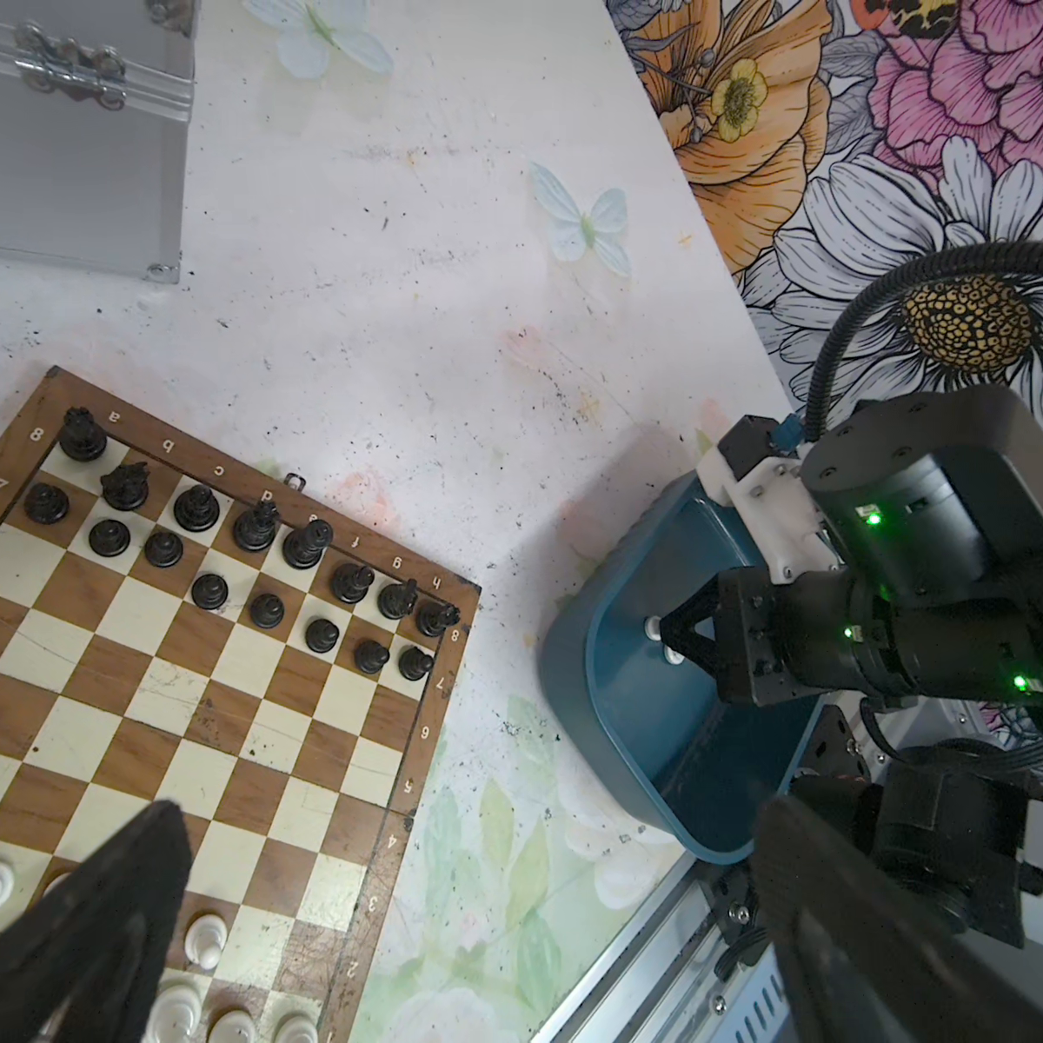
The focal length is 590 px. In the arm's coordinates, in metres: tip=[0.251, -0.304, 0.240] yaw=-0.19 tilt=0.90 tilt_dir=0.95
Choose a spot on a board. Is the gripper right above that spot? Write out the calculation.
Board: pixel (36, 693)
Where the gripper would land: (260, 759)
Error right in the image: about -0.090 m
Error up in the image: about 0.028 m
Image right, in the arm's axes = (cos(yaw), sin(yaw)) = (cos(-0.19), sin(-0.19)) = (0.982, -0.189)
Image up, in the arm's axes = (-sin(yaw), cos(yaw)) = (0.189, 0.982)
Move = error right * image right + error up * image up = -0.090 * (0.982, -0.189) + 0.028 * (0.189, 0.982) = (-0.083, 0.045) m
New position = tip + move = (0.251, -0.304) + (-0.083, 0.045) = (0.168, -0.259) m
Length of the move = sqrt((-0.083)^2 + 0.045^2) = 0.094 m
Lined up (within 0.02 m)? 0.094 >= 0.02, so no
